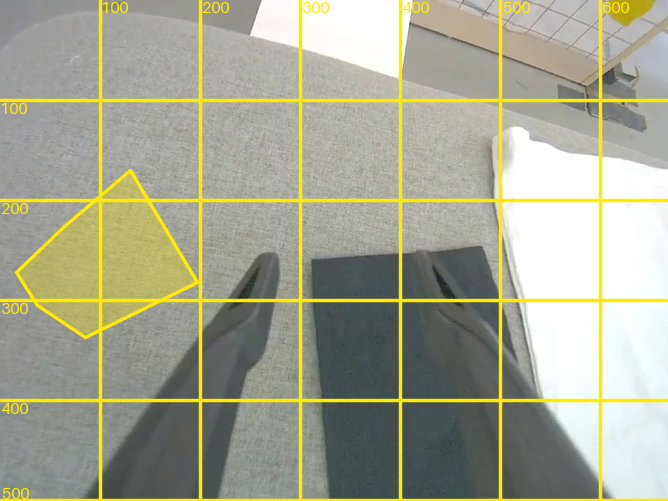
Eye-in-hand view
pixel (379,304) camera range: 19.5 centimetres
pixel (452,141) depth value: 23.8 centimetres
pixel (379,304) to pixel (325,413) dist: 6.4 centimetres
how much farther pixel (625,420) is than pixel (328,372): 2.8 centimetres
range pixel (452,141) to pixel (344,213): 9.9 centimetres
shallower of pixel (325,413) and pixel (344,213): pixel (325,413)
